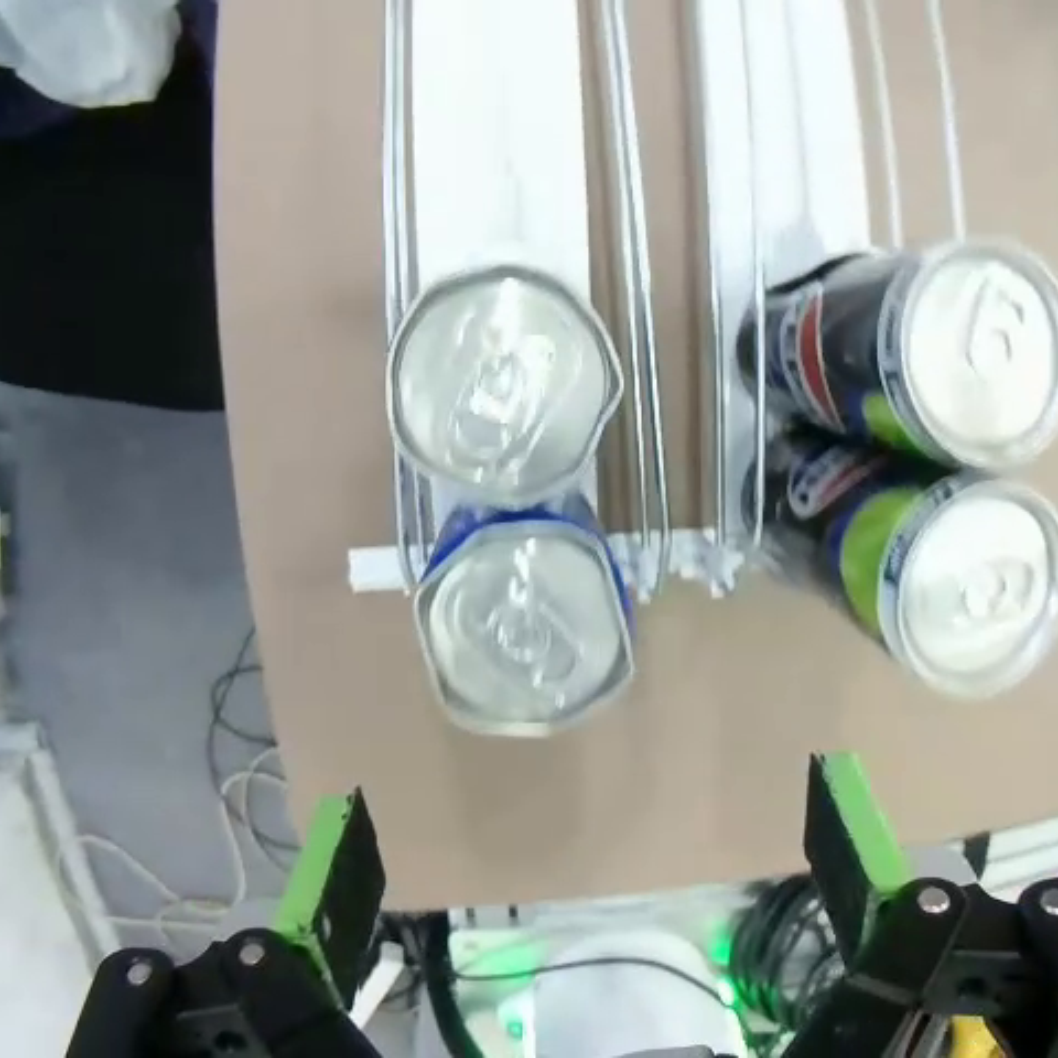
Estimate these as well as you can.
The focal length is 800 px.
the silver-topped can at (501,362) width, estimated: 1.9 inches
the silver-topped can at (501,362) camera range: 6.4 inches
